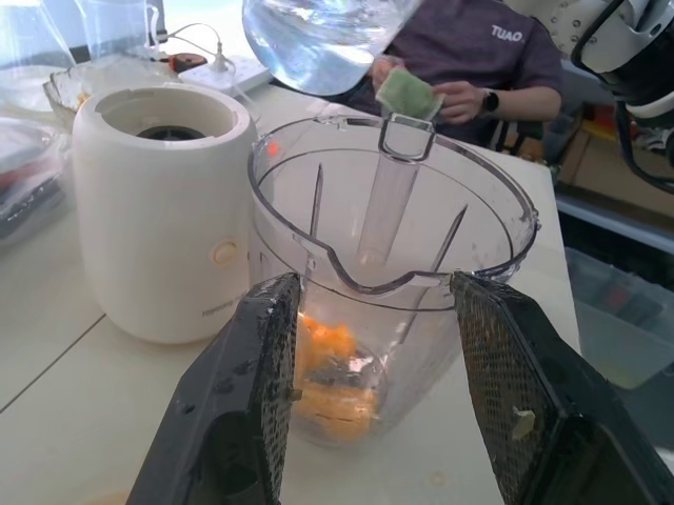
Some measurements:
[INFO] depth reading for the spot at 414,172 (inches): 10
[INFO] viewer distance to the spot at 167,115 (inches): 12
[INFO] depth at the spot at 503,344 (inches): 3
